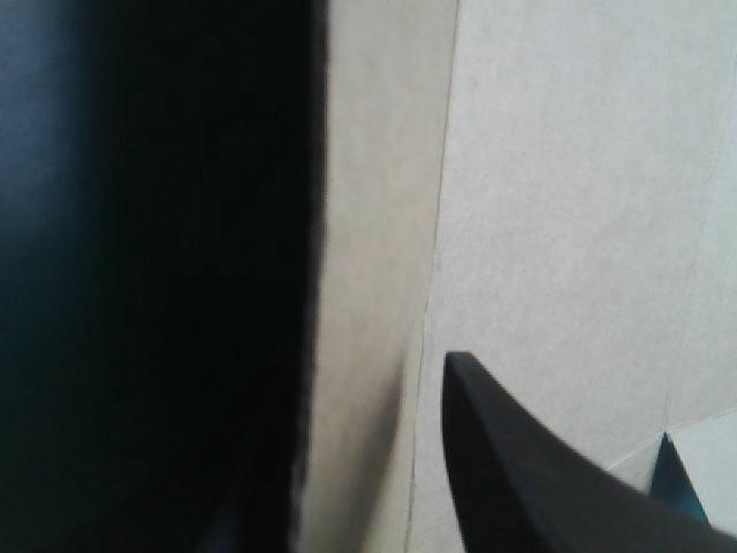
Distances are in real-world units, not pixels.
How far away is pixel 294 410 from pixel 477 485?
3.5cm

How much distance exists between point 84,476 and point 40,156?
0.210 ft

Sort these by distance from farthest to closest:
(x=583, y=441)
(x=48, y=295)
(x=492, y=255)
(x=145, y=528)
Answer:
(x=583, y=441)
(x=492, y=255)
(x=48, y=295)
(x=145, y=528)

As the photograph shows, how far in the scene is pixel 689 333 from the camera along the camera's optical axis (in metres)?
0.284

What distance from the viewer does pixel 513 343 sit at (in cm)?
19.7

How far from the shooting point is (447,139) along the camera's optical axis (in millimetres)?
157

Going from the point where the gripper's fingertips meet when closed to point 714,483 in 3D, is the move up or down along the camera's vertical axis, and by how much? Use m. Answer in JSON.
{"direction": "down", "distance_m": 0.094}

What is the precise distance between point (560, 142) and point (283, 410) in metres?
0.134

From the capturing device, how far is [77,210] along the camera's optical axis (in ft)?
0.342

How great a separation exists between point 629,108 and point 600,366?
10.4 centimetres

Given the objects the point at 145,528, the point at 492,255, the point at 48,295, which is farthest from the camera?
the point at 492,255

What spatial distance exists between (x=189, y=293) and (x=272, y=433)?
0.042 meters

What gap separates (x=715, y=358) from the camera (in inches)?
12.31

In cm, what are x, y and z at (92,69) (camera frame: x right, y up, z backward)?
(-4.8, 3.1, -10.1)

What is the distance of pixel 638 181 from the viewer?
0.223 metres

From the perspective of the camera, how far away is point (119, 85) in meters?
0.104

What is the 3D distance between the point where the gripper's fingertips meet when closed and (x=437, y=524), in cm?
9.7

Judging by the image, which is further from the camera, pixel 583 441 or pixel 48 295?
pixel 583 441

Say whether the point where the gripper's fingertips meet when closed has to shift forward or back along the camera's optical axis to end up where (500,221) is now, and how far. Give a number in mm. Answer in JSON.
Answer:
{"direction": "forward", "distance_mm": 59}

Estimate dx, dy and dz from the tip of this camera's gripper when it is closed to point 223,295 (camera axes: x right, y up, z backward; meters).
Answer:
(-0.032, 0.021, -0.005)

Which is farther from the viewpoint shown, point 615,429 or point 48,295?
point 615,429

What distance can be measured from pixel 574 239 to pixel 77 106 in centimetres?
16.5

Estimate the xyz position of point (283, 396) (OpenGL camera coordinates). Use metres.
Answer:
(-0.014, -0.026, -0.100)

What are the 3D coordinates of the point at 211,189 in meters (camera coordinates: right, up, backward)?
(-0.032, 0.012, -0.119)

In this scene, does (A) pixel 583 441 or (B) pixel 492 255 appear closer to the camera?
(B) pixel 492 255

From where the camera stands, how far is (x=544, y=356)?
0.211m

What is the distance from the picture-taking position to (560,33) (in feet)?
0.577
